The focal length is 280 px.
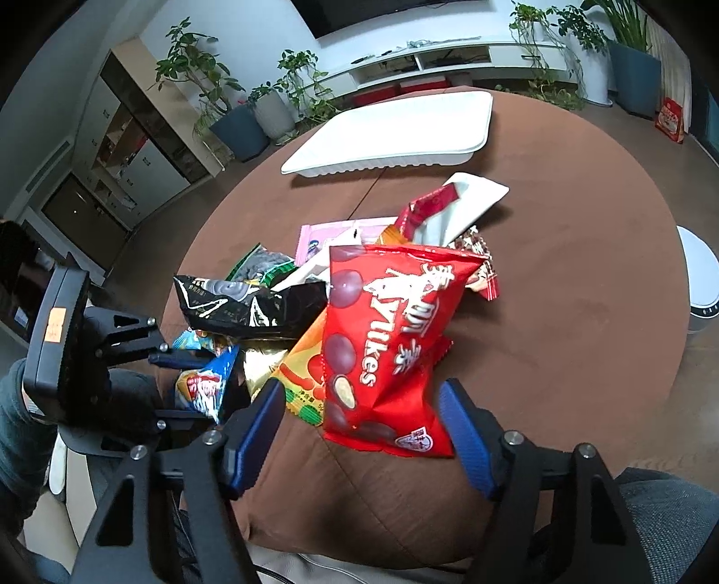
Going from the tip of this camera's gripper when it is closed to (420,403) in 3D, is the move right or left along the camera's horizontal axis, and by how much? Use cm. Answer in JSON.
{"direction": "right", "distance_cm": 2.4}

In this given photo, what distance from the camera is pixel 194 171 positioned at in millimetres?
2468

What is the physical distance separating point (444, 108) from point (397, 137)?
8.4cm

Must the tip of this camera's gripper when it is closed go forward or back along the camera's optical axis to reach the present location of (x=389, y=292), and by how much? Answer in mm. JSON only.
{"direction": "back", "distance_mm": 25}

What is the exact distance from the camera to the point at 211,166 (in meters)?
2.390

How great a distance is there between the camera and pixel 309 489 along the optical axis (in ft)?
0.438

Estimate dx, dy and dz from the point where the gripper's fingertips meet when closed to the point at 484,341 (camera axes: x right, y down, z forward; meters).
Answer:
(0.068, -0.021, 0.013)

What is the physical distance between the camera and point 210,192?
2235mm

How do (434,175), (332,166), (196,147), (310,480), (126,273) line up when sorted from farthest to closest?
(126,273)
(196,147)
(332,166)
(434,175)
(310,480)

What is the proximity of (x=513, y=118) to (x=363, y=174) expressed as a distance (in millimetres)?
218

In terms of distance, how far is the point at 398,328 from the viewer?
0.327 ft

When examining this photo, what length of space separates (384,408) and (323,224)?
0.185 meters

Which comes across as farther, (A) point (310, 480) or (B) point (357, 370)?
(A) point (310, 480)

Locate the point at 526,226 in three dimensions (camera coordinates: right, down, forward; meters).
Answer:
(0.121, -0.064, 0.168)

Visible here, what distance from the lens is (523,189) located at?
185 mm

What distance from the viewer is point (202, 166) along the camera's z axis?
240.0 centimetres

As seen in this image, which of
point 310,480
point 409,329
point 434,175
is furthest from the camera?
point 434,175

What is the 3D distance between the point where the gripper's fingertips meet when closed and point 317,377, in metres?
0.031

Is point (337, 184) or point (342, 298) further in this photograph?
point (337, 184)

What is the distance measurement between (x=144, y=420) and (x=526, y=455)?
0.224 metres

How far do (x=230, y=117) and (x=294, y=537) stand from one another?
2.671 m

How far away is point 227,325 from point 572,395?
210 millimetres

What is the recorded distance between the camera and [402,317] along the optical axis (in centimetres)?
10.0

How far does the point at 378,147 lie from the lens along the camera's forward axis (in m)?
0.312

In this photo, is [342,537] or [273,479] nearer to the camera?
[342,537]

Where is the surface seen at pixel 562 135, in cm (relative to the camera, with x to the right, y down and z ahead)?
(22.8, -20.2, 19.9)

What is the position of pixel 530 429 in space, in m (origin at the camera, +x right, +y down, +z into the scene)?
(0.084, 0.058, 0.108)
